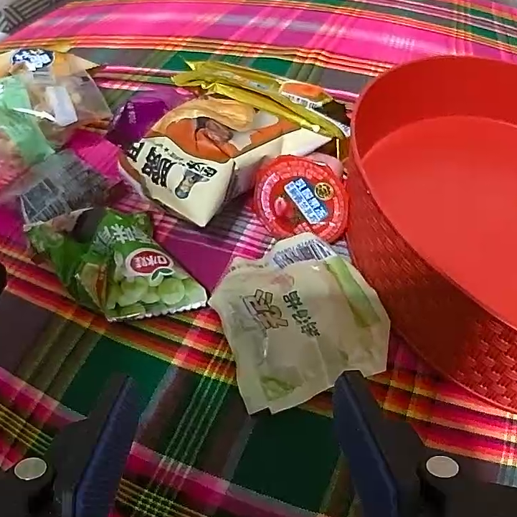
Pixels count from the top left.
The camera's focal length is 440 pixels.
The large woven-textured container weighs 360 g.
(1) What's the depth of the item at pixel x=299, y=328 in this frame (m)?
Solution: Seen from the camera, the item at pixel x=299, y=328 lies at a depth of 0.165 meters.
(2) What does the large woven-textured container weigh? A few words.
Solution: It weighs 360 g
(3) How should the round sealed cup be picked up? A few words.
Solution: Gently, by its sides
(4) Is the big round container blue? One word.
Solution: Red
(5) Estimate the item at pixel x=299, y=328's real width, not how big it looks in the image. [m]
Solution: To grasp the item at pixel x=299, y=328, the gripper must open about 0.063 meters.
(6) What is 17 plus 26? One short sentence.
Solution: 17 plus 26 is 43.
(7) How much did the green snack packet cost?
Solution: The photo doesn't show what the green packet cost.
